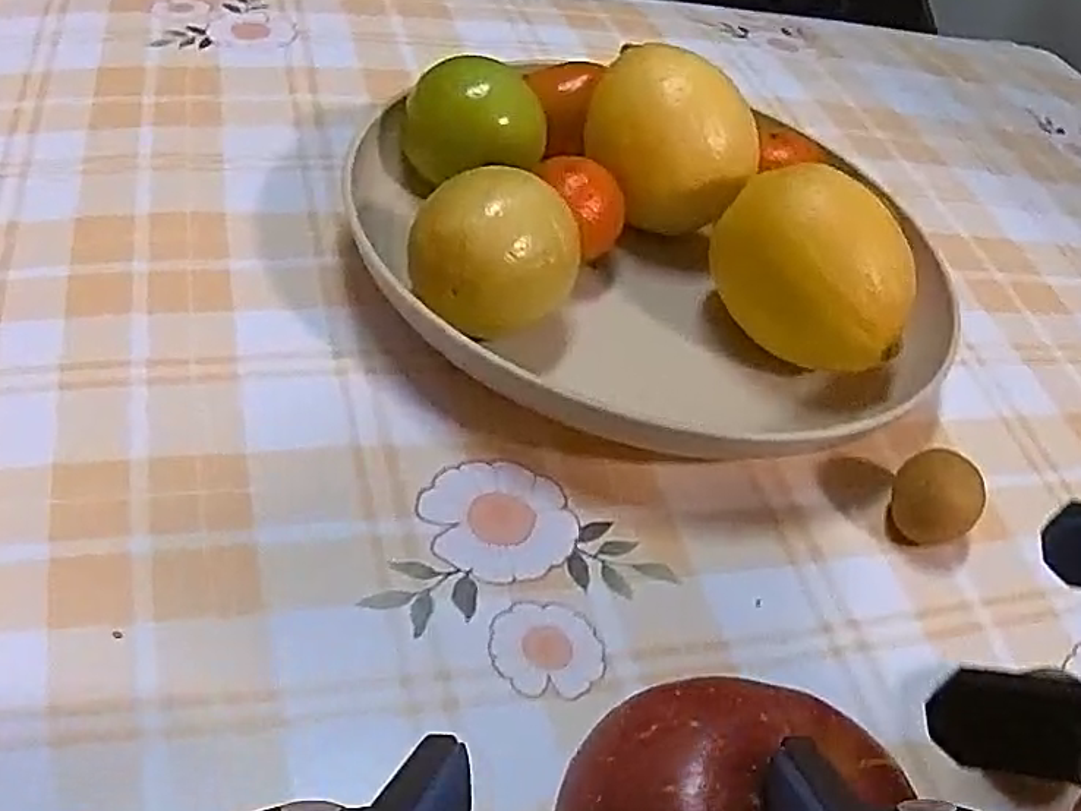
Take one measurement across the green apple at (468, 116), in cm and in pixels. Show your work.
True size ≈ 4.4 cm
Edges: (400, 130), (540, 102)
Size in pixels = √((540 − 400)² + (130 − 102)²) = 143 px
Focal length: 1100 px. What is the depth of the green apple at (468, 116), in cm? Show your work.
Depth = focal length × true size / size in pixels = 1100 × 4.4 / 143 = 33.8 cm
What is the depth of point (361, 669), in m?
0.226
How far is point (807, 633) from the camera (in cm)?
26.5
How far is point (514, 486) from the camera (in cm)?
27.2
